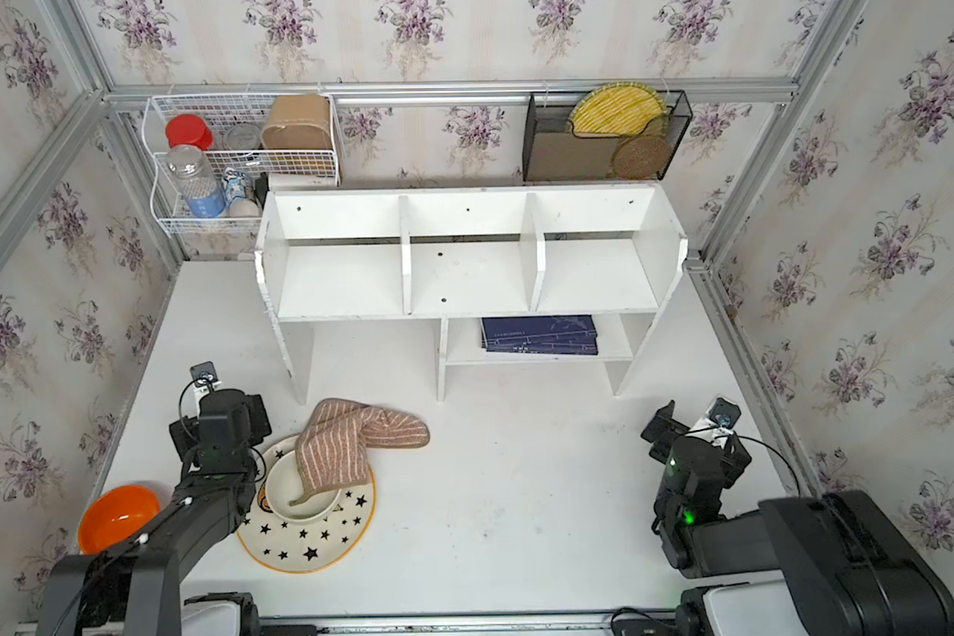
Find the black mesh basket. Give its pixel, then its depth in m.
(555, 153), 0.974 m
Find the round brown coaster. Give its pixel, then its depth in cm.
(642, 156), 98.9 cm
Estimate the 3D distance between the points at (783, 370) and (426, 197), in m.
0.772
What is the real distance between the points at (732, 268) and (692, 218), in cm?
13.8
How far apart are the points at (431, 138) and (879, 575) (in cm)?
90.2
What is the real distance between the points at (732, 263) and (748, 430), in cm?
41.6
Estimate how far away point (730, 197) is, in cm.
116.5
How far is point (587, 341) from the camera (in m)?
0.917
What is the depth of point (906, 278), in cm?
82.6
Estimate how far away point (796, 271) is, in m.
1.036
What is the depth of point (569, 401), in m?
1.003
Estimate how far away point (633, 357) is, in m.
0.919
